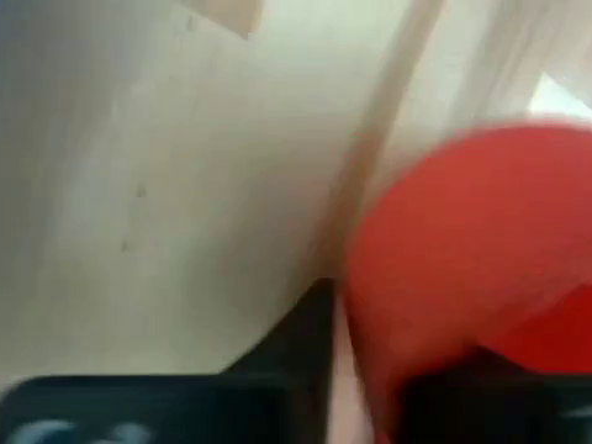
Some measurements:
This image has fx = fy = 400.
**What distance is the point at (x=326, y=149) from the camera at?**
4in

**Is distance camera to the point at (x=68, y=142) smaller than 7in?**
yes

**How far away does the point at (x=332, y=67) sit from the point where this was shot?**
4in

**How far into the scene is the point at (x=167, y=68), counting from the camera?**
3in

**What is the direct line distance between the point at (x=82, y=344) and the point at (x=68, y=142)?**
2in

